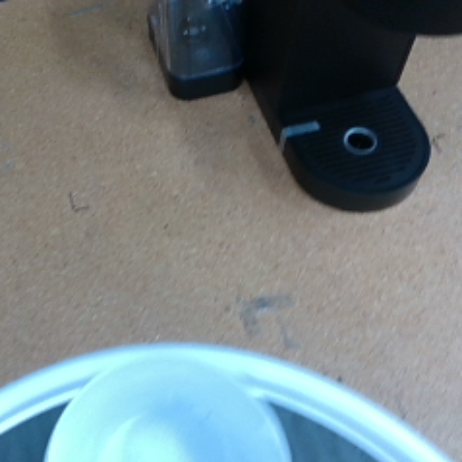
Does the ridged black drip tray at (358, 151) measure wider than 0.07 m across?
Yes.
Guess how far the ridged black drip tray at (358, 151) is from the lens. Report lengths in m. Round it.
About 0.51 m.
